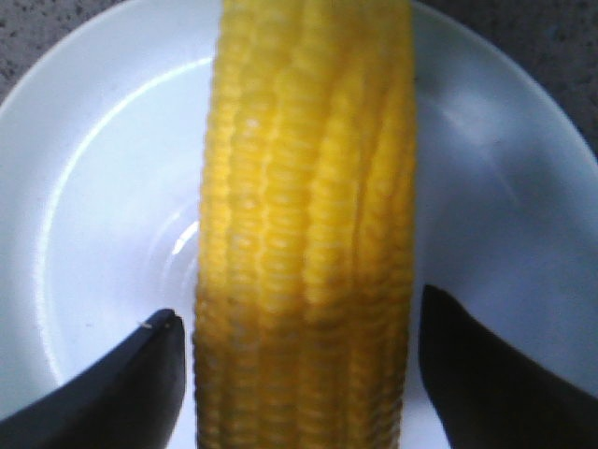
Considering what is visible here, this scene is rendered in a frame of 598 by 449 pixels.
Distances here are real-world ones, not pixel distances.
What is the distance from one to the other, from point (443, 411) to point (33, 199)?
12.5cm

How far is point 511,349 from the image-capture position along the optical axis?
0.089 m

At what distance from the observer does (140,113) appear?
131 millimetres

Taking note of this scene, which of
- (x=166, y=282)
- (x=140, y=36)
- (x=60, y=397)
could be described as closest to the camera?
(x=60, y=397)

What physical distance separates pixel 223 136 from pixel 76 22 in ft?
0.270

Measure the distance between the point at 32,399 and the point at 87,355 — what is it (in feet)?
0.066

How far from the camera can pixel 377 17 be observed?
0.264 feet

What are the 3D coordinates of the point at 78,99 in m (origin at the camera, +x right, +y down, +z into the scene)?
(-0.059, -0.031, 0.126)

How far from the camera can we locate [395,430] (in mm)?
102

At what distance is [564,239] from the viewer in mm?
120

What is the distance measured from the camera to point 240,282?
87mm

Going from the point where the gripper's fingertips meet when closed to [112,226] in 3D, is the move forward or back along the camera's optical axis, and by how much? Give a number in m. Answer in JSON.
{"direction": "forward", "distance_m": 0.024}

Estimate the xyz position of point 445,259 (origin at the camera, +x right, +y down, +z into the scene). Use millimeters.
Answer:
(41, 13, 127)

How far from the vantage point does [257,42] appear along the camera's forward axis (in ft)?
0.267

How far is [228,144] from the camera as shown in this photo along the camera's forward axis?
0.279 feet

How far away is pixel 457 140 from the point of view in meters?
0.121

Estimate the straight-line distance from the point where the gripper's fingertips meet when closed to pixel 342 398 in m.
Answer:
0.028

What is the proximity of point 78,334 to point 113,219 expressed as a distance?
40 mm

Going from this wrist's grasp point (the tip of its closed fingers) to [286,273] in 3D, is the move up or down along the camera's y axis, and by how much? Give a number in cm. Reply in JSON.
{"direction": "up", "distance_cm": 2.1}

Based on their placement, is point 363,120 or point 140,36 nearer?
point 363,120

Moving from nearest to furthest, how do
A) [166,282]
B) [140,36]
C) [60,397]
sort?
[60,397], [140,36], [166,282]

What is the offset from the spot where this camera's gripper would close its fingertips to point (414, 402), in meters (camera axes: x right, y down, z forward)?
(0.031, 0.022, 0.016)

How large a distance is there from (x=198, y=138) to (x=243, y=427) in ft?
0.253

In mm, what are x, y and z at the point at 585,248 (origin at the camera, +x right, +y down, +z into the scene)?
(74, 9, 119)

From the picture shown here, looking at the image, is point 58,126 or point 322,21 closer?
point 322,21

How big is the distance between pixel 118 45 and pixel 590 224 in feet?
0.416

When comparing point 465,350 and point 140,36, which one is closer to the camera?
point 465,350
